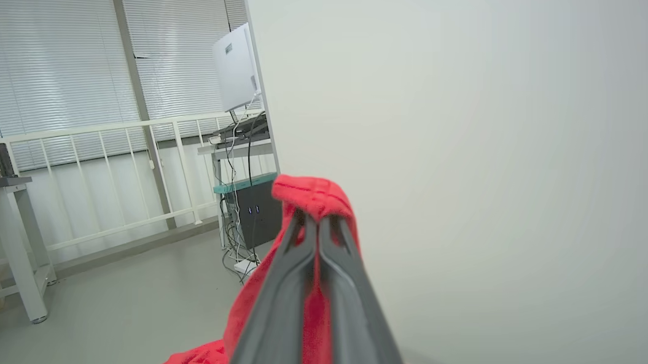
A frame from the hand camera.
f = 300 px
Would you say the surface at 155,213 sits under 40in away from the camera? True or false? false
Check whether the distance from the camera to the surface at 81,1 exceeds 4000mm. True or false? false
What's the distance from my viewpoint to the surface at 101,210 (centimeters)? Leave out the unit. 196.1
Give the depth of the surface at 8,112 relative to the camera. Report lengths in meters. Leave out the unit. 1.665
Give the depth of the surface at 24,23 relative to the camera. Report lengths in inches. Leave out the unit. 65.8
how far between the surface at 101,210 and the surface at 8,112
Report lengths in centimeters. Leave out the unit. 75.5
